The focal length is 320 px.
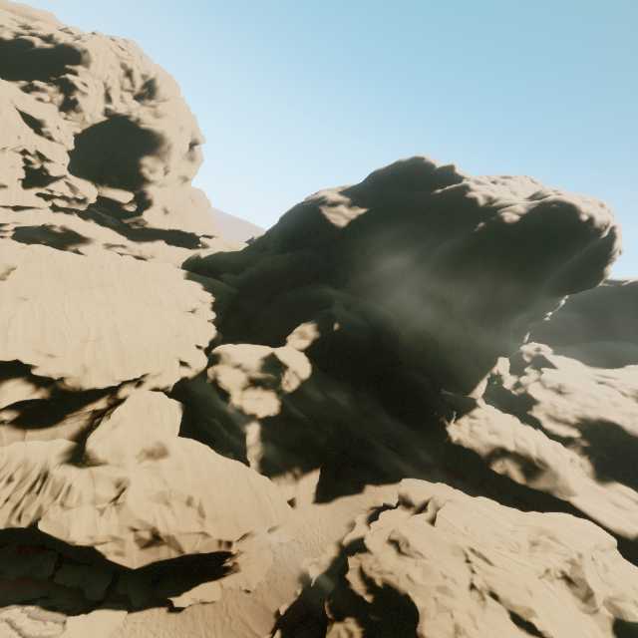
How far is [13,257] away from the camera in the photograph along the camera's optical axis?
33.0 metres

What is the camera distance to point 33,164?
184 ft

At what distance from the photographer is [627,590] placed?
17656 mm

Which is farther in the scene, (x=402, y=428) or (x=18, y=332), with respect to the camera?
(x=402, y=428)

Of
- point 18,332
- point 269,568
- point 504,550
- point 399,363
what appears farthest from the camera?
point 399,363

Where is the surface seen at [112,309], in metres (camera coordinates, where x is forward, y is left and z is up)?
(31.39, 20.35, 0.93)

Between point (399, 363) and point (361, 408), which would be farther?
point (399, 363)

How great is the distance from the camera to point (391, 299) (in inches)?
1668

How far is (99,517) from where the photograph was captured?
1911 cm

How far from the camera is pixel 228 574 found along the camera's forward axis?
67.2ft

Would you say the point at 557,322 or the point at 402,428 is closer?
the point at 402,428

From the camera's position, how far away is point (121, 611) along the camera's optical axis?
17922 mm

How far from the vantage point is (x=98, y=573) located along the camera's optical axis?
62.9 ft

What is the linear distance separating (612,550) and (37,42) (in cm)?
9779

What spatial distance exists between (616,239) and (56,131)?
3503 inches

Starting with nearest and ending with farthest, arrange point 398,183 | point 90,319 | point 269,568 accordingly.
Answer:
point 269,568, point 90,319, point 398,183

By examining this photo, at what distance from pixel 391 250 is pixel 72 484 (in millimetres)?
41236

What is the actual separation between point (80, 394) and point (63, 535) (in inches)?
384

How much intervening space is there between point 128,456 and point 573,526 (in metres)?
30.1

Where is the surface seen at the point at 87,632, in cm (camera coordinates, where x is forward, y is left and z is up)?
(1683, 1223, -1654)

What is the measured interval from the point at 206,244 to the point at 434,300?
48135 millimetres

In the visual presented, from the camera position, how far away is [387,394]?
33.2 m

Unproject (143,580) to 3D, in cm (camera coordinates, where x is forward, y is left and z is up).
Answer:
(1953, 1077, -1602)
